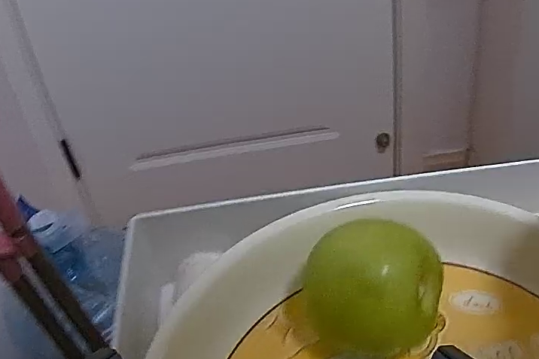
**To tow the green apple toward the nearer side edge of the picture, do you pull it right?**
Yes.

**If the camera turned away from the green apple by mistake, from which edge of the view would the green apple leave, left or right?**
Right.

